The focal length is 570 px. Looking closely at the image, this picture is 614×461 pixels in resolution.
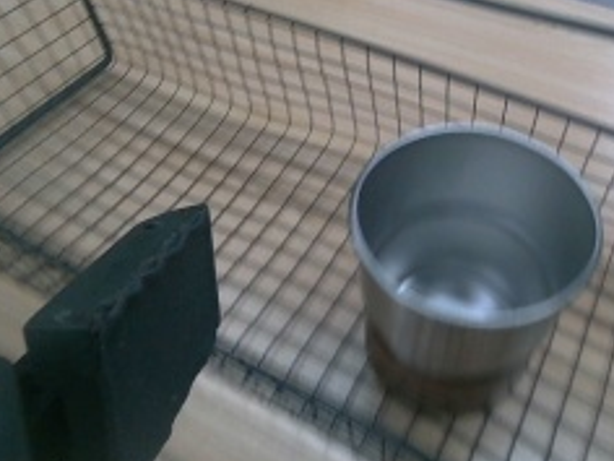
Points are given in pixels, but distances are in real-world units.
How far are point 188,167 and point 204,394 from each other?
0.425 ft

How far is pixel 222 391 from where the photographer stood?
0.24 m

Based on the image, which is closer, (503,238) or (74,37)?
(503,238)

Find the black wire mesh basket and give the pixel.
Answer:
(35, 48)

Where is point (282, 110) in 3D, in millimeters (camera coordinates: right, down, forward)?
(-14, -71, 338)

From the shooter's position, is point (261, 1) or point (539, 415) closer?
point (539, 415)

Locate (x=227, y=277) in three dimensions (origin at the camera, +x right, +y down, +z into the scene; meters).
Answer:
(-0.035, 0.021, 0.270)

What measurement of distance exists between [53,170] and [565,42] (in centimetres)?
32.6

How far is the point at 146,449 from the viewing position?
7.7 centimetres

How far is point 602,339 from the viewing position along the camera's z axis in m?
0.23

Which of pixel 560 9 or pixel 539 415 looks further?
pixel 560 9

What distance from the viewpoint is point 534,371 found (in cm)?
22.3

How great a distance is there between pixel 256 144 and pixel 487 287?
156 mm

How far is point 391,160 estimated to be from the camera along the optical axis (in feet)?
0.66

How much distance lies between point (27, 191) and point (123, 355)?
27.7 centimetres

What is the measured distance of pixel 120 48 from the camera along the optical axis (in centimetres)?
39.2

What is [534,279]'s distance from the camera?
0.21 m

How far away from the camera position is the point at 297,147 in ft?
1.04
